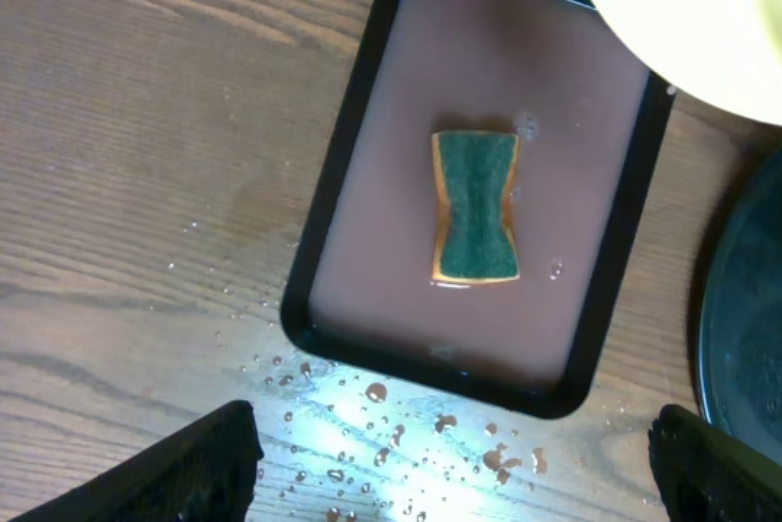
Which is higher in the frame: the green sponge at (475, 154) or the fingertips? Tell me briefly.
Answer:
The green sponge at (475, 154) is higher in the frame.
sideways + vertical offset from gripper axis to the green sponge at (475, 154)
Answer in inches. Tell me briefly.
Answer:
About 0.5 in to the right and 0.2 in up.
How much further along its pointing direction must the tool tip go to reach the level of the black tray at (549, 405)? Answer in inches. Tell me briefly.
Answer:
Looks like 6.7 in.
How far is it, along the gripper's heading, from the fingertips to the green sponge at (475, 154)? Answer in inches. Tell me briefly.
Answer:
Still 8.4 in.
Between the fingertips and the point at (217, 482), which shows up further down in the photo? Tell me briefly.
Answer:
The point at (217, 482) is further down in the photo.
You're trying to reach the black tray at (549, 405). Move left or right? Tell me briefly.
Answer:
Looks like right.
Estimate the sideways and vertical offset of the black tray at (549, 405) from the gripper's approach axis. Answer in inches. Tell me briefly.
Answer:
It's 2.5 in to the right and 6.0 in down.
